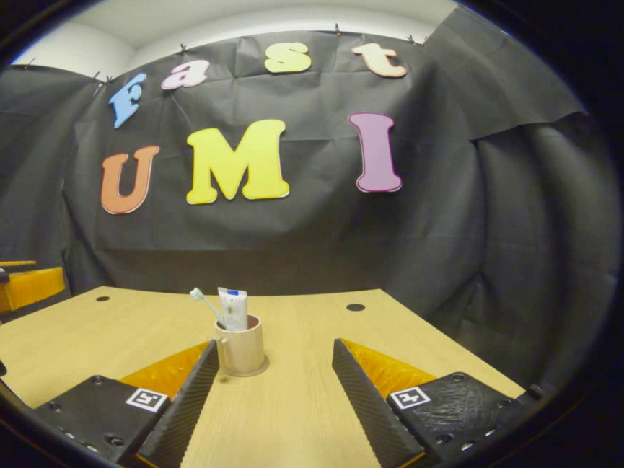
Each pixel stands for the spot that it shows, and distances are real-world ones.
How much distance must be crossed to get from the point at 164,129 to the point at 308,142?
0.588 m

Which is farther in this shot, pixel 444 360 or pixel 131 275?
pixel 131 275

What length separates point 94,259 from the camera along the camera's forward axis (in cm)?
69.4

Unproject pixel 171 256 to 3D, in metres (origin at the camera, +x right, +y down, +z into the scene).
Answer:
(-0.496, 0.089, 0.710)

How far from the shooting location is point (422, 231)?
0.724m

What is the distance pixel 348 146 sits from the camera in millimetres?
691

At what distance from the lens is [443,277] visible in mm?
721

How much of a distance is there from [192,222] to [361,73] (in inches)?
36.46

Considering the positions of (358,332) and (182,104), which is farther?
(182,104)

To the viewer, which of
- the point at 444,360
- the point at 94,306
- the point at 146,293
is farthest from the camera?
the point at 146,293

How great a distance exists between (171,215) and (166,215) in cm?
2.2

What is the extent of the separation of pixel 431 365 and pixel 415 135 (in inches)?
29.74

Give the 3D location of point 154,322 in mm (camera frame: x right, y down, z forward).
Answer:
(-395, 260, 449)

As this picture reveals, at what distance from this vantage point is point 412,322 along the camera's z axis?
0.495 meters

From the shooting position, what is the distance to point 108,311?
457mm

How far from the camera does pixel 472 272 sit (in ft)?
2.302

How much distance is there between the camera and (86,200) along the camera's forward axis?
0.664m

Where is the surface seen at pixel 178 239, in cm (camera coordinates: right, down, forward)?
(-46.1, 1.7, 71.0)

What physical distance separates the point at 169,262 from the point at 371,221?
2.357 feet

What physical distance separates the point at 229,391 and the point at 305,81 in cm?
106.5

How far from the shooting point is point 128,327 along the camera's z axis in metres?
0.393

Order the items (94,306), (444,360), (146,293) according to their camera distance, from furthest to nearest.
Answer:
(146,293)
(94,306)
(444,360)
